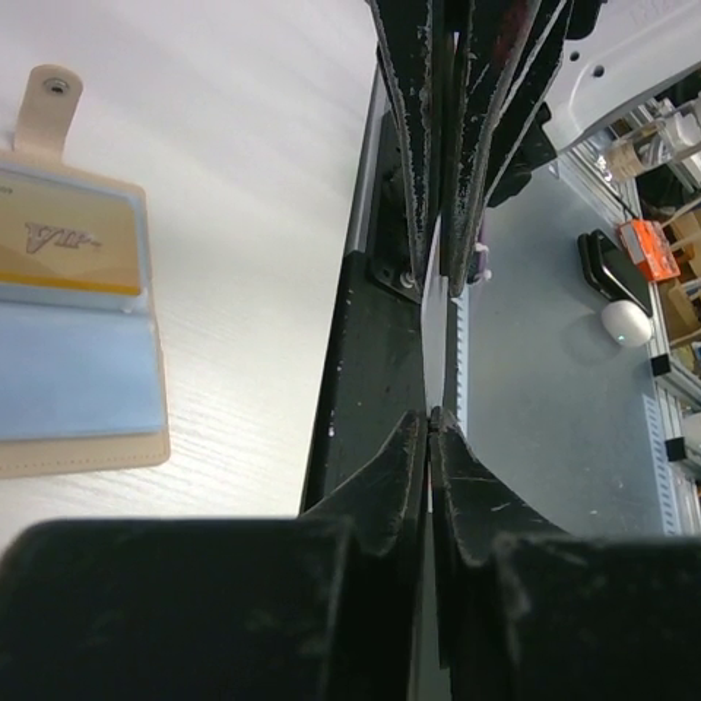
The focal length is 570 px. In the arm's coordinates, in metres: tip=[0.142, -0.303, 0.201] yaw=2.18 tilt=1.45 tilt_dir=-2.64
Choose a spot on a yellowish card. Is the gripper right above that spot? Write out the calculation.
Yellowish card: at (24, 230)
Where the gripper would land: (162, 539)
Error right in the image ≈ -0.101 m
Error up in the image ≈ 0.125 m
Image right, in the arm's axes = (cos(yaw), sin(yaw)) = (cos(2.18), sin(2.18)) = (-0.572, 0.820)
Image up, in the arm's axes = (-sin(yaw), cos(yaw)) = (-0.820, -0.572)
Move = error right * image right + error up * image up = -0.101 * (-0.572, 0.820) + 0.125 * (-0.820, -0.572) = (-0.045, -0.154) m
Target = tip + move = (0.142, -0.303) + (-0.045, -0.154) = (0.097, -0.457) m
Distance to move = sqrt((-0.045)^2 + (-0.154)^2) = 0.160 m
Lined up (within 0.02 m)? 0.160 >= 0.02, so no
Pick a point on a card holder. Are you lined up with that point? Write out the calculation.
Card holder: at (56, 349)
Where the gripper would land: (162, 539)
Error right in the image ≈ -0.070 m
Error up in the image ≈ 0.073 m
Image right, in the arm's axes = (cos(yaw), sin(yaw)) = (cos(2.18), sin(2.18)) = (-0.572, 0.820)
Image up, in the arm's axes = (-sin(yaw), cos(yaw)) = (-0.820, -0.572)
Move = error right * image right + error up * image up = -0.070 * (-0.572, 0.820) + 0.073 * (-0.820, -0.572) = (-0.020, -0.099) m
Target = tip + move = (0.142, -0.303) + (-0.020, -0.099) = (0.122, -0.402) m
Distance to move = sqrt((-0.020)^2 + (-0.099)^2) = 0.101 m
Lined up (within 0.02 m)? 0.101 >= 0.02, so no
